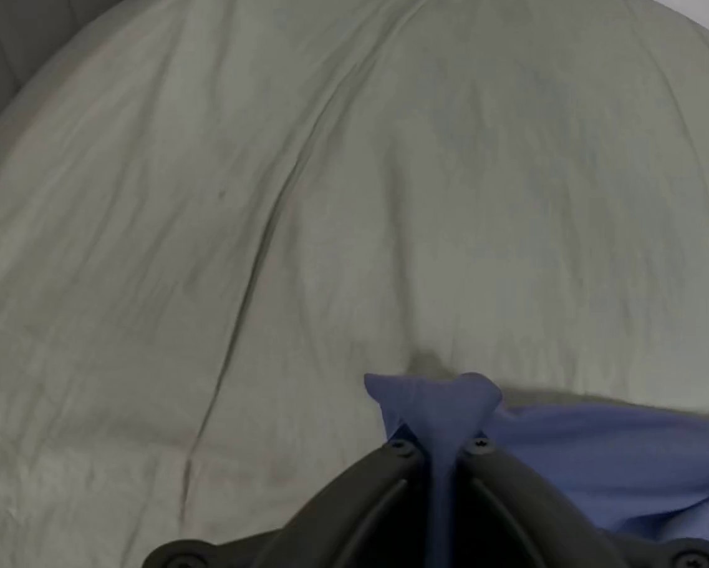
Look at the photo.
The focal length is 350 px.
What's the camera depth reading for point x=330, y=227, in inches?
6.4 inches
What's the camera depth reading for point x=698, y=259, in inches?
5.5 inches
What's the camera depth reading for point x=320, y=67, in inches?
8.8 inches
What's the camera depth reading for point x=703, y=286, in inches?
5.2 inches
What's the camera depth reading for point x=174, y=29, in inches?
11.4 inches
What's the camera depth reading for point x=395, y=126, in inches?
7.5 inches
